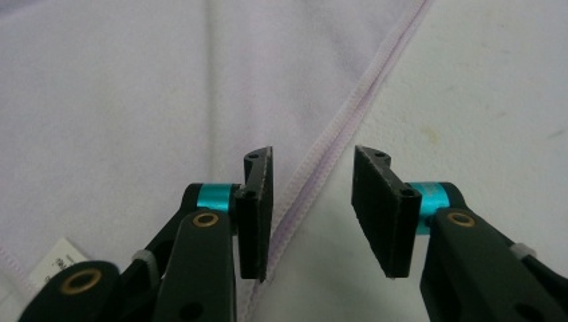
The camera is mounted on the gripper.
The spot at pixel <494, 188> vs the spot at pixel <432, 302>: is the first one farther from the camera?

Yes

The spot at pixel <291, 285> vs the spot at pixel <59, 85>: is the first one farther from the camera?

No

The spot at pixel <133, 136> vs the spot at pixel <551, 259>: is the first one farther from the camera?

Yes

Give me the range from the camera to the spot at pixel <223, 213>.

7.1 cm

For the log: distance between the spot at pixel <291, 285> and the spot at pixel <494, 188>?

9.3 cm

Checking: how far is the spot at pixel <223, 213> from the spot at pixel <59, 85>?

19.5 cm

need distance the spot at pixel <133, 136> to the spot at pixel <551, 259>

19.6 cm

